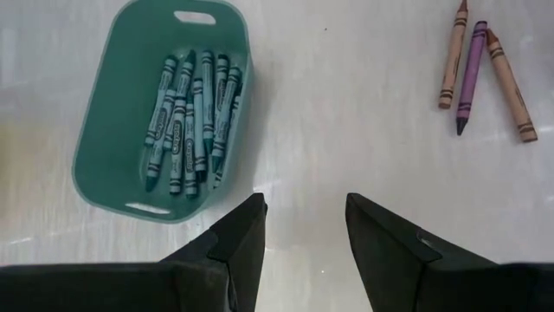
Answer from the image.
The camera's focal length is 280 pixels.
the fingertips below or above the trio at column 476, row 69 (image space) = Below
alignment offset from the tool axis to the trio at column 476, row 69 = 14.3 cm to the right / 4.7 cm up
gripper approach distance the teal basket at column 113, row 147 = 11.2 cm
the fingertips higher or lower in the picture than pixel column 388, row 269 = Higher
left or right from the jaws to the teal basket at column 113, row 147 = Left
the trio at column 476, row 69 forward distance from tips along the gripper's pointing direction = 13.1 cm
